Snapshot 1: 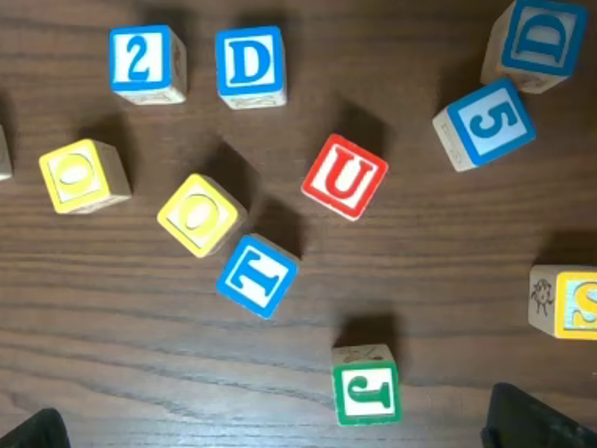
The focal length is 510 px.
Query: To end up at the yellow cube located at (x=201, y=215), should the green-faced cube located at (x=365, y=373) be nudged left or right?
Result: left
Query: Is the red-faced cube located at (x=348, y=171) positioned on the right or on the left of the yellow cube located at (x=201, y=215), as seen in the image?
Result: right
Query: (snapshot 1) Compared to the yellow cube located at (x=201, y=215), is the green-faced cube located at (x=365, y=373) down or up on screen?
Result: down
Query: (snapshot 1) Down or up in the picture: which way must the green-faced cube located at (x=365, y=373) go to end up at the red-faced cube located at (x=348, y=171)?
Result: up
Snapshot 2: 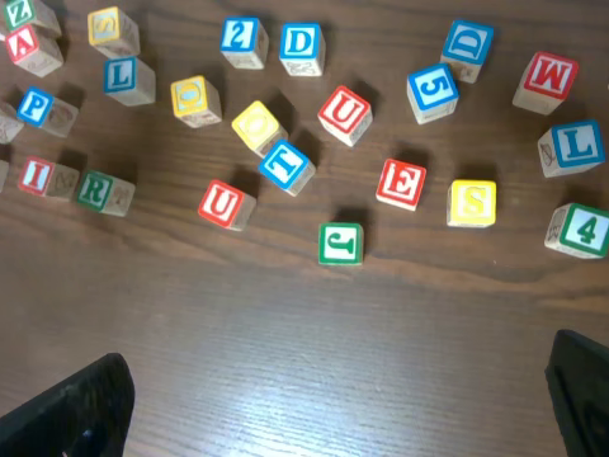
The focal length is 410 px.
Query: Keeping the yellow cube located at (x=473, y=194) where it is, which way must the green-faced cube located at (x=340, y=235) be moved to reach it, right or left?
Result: right
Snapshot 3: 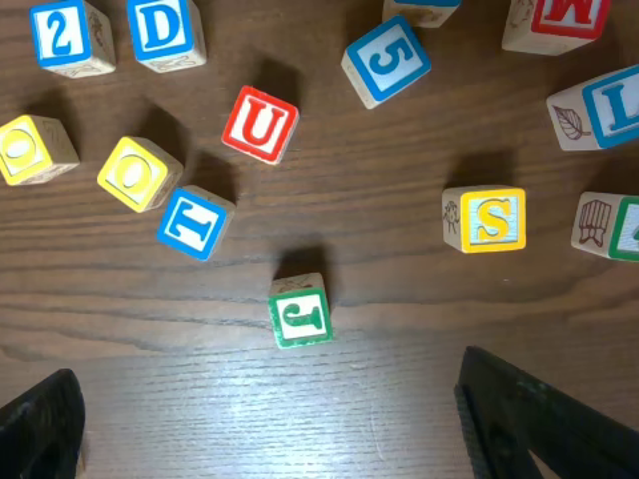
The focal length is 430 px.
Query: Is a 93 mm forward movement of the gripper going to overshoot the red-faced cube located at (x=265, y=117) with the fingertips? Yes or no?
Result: no
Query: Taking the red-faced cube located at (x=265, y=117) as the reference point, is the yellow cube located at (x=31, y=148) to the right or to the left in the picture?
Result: left
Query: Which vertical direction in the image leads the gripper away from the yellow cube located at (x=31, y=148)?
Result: down
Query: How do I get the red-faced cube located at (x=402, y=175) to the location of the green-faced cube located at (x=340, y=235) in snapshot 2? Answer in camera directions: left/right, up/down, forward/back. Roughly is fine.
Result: 45 mm left; 43 mm down; 4 mm forward
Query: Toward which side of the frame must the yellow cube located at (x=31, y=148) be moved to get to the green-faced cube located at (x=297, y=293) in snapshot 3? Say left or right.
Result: right
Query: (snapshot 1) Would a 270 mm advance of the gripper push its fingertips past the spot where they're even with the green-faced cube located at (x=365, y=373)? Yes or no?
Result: yes
